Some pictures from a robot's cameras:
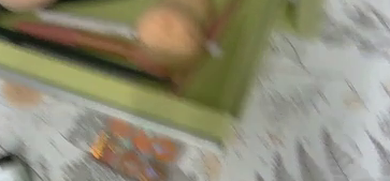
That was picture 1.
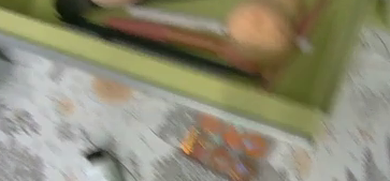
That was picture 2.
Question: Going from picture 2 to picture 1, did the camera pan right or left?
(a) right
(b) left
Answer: a

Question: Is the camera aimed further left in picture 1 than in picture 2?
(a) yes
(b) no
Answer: b

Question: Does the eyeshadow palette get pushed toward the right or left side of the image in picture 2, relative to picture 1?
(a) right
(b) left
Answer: a

